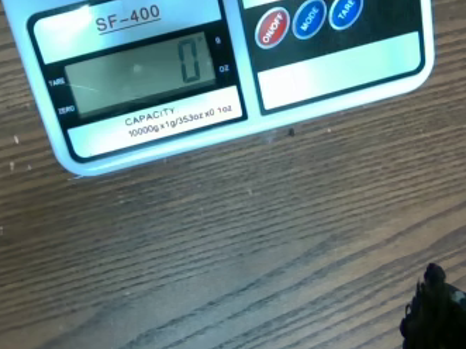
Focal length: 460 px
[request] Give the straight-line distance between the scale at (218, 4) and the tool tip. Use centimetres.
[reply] The fingertips are 10.6 centimetres from the scale at (218, 4).
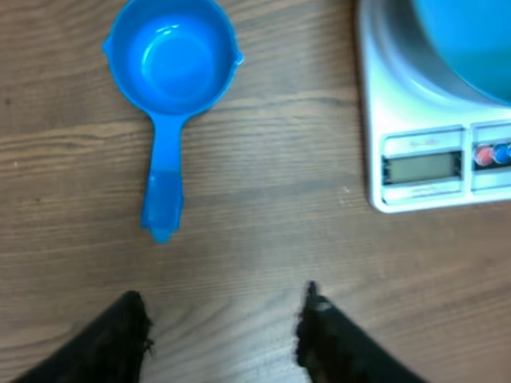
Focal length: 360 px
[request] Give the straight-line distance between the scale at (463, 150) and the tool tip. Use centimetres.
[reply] The fingertips are 26.9 centimetres from the scale at (463, 150).
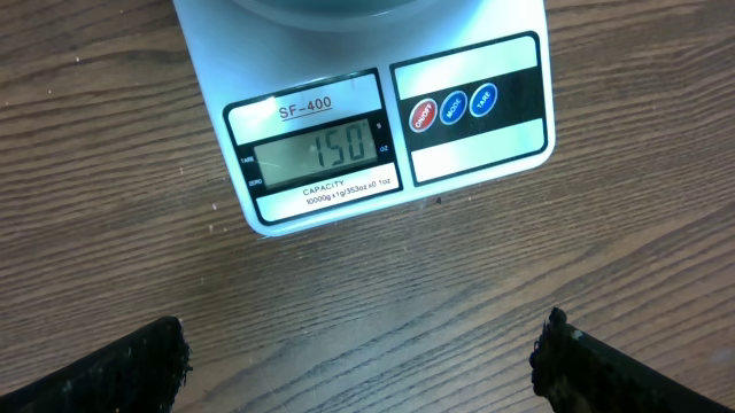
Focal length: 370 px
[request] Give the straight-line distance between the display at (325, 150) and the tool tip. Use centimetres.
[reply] The fingertips are 9.4 centimetres from the display at (325, 150).
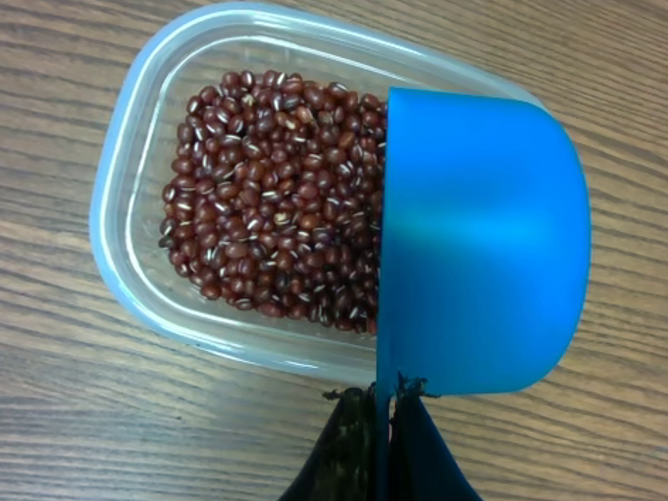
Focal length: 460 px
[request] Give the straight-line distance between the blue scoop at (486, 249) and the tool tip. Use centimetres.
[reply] The fingertips are 4.3 centimetres from the blue scoop at (486, 249).
